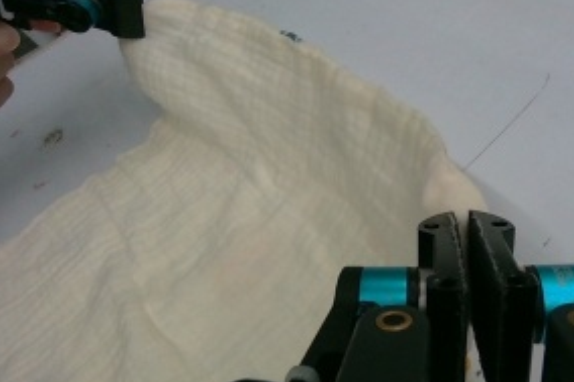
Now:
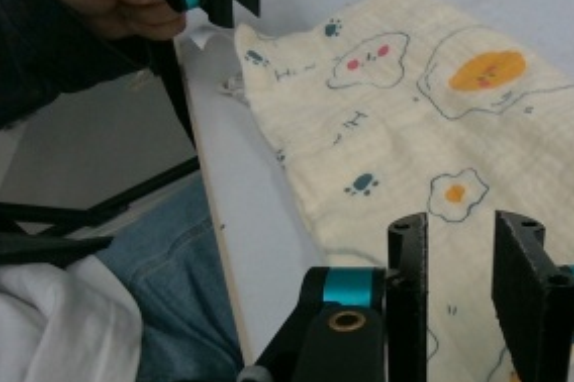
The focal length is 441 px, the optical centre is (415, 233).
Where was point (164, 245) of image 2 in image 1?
out of view
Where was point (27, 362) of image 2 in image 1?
out of view
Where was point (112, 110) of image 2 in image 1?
out of view
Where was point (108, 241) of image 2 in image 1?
out of view
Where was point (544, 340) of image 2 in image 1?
on the gripper
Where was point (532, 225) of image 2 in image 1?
on the gripper
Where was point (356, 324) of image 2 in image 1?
on the gripper
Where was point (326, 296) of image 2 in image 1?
on the gripper
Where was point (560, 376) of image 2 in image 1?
on the gripper
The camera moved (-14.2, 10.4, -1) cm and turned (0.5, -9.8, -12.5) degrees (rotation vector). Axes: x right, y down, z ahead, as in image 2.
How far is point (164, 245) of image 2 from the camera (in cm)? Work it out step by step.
In image 1: out of view, so can't triangulate
Estimated depth ≈ 34.7 cm
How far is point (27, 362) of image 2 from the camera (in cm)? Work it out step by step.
In image 1: out of view, so can't triangulate
Estimated depth ≈ 24.0 cm
